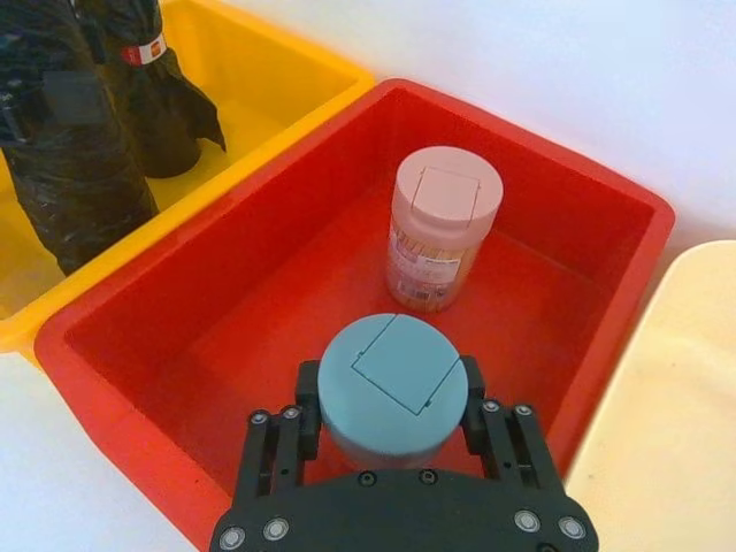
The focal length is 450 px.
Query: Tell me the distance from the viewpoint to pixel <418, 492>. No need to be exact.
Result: 99 mm.
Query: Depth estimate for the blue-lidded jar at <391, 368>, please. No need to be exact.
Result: 152 mm.
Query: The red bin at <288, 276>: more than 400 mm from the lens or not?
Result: No.
